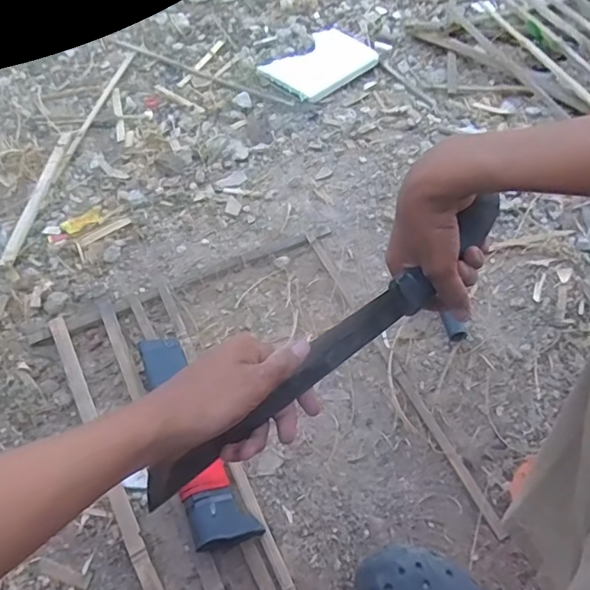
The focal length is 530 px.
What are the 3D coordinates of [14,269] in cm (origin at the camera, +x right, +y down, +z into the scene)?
(-46.3, -4.2, 88.1)

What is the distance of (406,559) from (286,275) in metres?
0.45

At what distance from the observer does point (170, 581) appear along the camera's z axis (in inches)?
24.17

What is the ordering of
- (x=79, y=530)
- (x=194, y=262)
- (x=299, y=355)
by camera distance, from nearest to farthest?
(x=299, y=355) < (x=79, y=530) < (x=194, y=262)

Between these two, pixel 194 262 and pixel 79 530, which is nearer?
pixel 79 530

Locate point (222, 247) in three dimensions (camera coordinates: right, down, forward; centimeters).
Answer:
(-12.4, -8.2, 91.6)

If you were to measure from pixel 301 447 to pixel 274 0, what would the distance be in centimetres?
112.0

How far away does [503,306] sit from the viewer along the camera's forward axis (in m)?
0.82

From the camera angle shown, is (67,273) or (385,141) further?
(385,141)

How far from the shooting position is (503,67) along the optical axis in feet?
3.63

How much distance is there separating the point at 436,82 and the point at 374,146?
24.5cm

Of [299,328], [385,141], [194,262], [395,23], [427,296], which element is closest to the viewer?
[427,296]

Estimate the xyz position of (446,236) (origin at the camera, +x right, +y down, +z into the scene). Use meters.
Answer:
(0.122, -0.047, 0.429)

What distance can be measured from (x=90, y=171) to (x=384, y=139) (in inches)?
22.37

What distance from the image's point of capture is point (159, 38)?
1.25 meters

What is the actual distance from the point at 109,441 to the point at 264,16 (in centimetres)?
123.4

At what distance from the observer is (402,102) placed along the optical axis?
1106 millimetres

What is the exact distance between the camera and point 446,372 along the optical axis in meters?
0.76

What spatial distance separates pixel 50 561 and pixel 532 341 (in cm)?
69.8

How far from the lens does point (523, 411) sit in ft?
2.35

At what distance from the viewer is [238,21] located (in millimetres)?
1269

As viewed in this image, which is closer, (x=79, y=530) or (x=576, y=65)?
(x=79, y=530)

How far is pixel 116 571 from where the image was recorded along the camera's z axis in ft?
2.04
